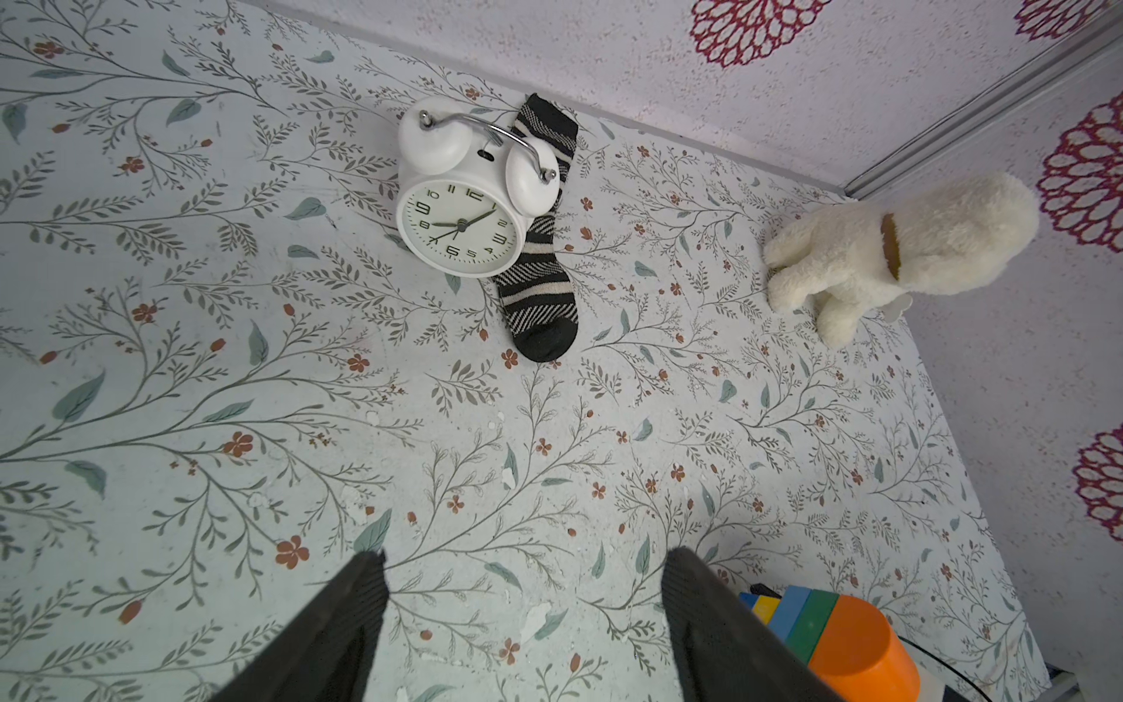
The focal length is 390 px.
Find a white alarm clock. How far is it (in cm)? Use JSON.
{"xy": [477, 176], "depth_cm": 26.6}
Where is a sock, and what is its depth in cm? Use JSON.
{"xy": [536, 288], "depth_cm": 37.5}
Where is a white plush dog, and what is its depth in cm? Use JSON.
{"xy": [863, 252], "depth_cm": 46.2}
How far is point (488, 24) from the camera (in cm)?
44.2
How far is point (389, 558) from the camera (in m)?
0.27
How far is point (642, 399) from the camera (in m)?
0.40
